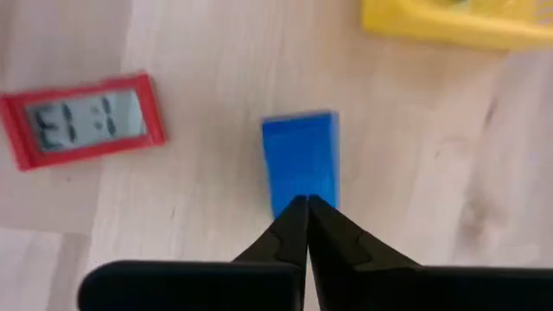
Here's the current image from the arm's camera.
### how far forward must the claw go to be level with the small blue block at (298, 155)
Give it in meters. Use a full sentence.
Moving straight along its axis, the tool tip reaches the level of the small blue block at (298, 155) after 0.039 m.

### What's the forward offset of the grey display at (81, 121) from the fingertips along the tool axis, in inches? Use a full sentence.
Measured along the approach axis, the fingertips are short of the grey display at (81, 121) by 1.1 in.

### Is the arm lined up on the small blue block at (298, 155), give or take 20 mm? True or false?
True

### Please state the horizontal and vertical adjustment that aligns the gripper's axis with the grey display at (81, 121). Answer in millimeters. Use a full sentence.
The in-plane displacement from the gripper axis to the grey display at (81, 121) amounts to 101 mm left and 28 mm up.

